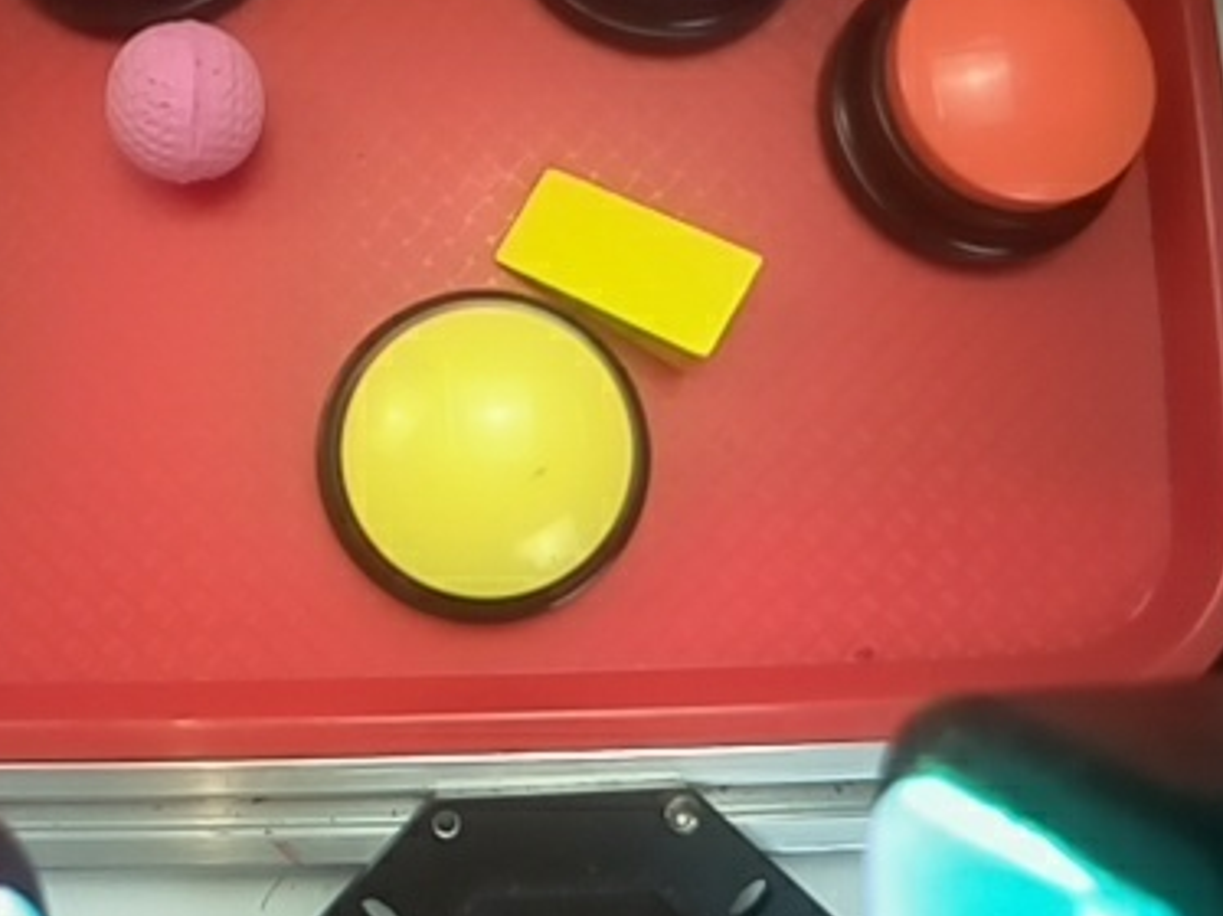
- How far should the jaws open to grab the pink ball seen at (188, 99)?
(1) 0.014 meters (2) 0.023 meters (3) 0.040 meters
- 3
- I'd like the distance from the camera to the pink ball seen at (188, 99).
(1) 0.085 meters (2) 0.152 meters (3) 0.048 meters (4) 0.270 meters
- 4
